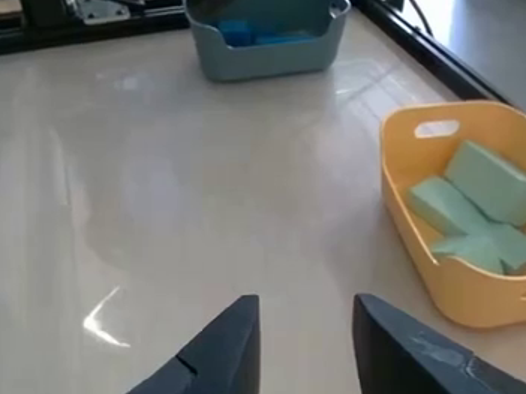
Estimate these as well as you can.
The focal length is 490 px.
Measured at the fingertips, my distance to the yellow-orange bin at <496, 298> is 172 mm.
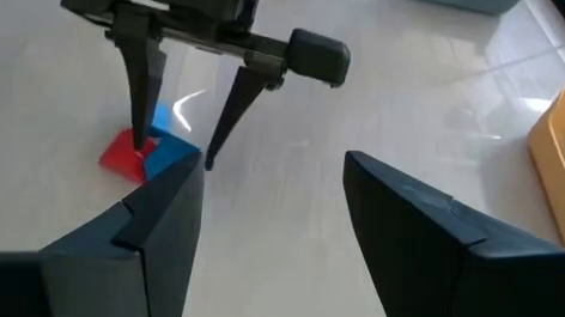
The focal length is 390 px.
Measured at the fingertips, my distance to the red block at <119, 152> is 201 mm.
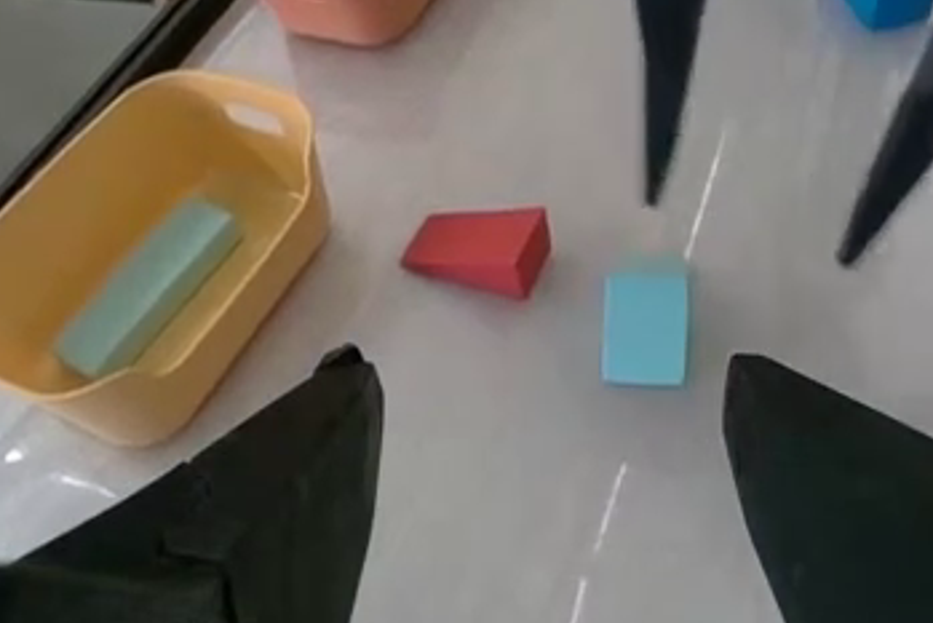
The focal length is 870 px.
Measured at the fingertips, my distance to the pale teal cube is 209 mm.
